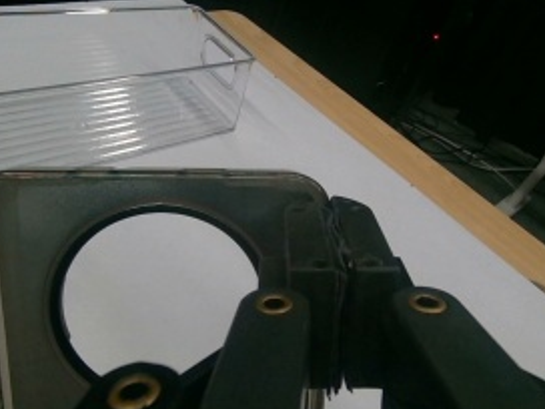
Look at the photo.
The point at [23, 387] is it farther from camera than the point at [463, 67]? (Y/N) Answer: N.
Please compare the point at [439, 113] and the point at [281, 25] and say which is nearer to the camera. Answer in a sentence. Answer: Of the point at [439, 113] and the point at [281, 25], nearest the camera position is the point at [281, 25].
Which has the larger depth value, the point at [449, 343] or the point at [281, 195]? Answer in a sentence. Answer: Of the point at [449, 343] and the point at [281, 195], the one with the larger depth is the point at [281, 195].
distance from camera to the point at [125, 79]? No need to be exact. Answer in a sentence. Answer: The z-distance from the camera to the point at [125, 79] is 37cm.
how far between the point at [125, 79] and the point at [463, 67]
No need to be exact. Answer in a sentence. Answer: The distance from the point at [125, 79] to the point at [463, 67] is 194cm.
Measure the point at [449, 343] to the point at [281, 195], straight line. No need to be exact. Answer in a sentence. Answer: As the crow flies, the point at [449, 343] to the point at [281, 195] is 5cm.
